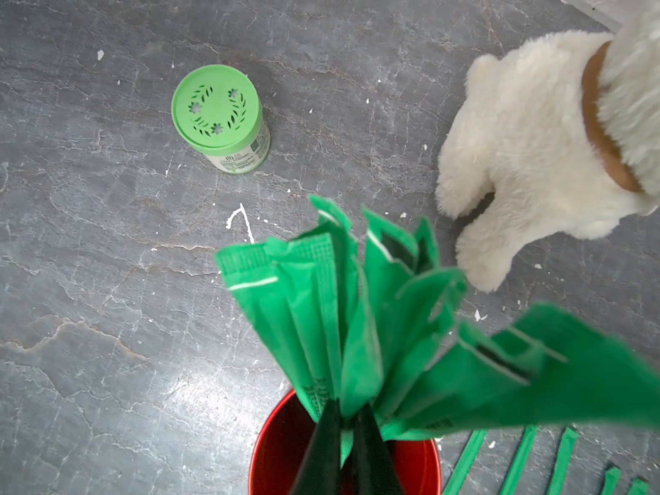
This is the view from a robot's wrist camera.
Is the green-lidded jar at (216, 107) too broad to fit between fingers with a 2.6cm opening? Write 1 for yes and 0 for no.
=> 1
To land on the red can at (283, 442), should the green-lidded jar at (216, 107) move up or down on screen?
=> Down
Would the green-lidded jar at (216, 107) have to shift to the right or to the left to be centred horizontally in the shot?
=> Right
